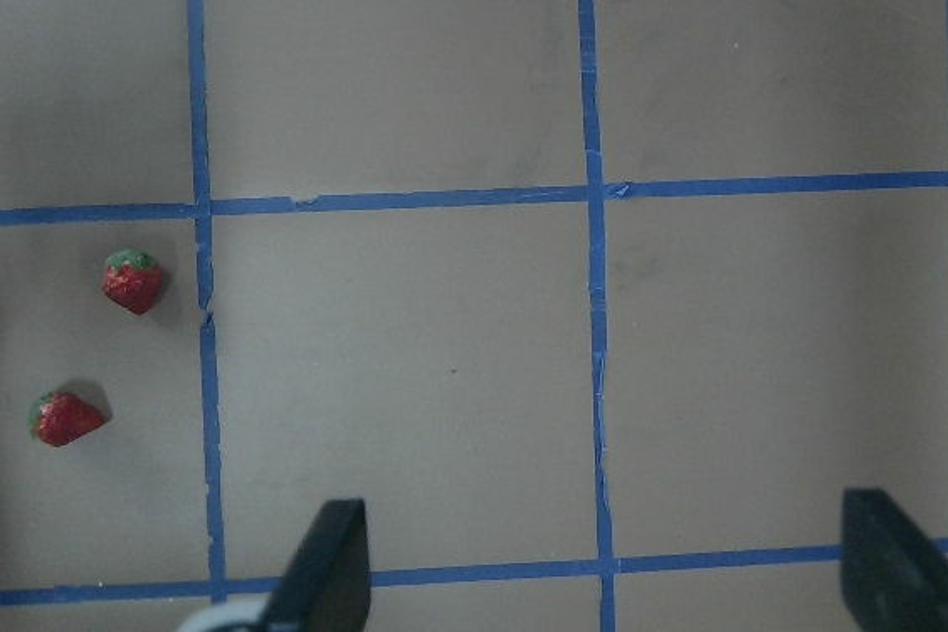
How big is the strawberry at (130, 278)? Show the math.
Real size ≈ 3.2 cm
Edge pixels: (106, 266), (158, 292)
Size in pixels = √((158 - 106)² + (292 - 266)²) = 58 px
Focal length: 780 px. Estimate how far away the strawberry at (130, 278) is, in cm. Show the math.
Distance = focal length · real size / size in pixels = 780 · 3.2 / 58 = 43.0 cm
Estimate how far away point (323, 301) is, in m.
0.484
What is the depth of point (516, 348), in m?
0.490
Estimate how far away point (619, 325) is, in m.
0.493
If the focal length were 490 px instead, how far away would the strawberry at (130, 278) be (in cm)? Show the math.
Distance = focal length · real size / size in pixels = 490 · 3.2 / 58 = 27.0 cm
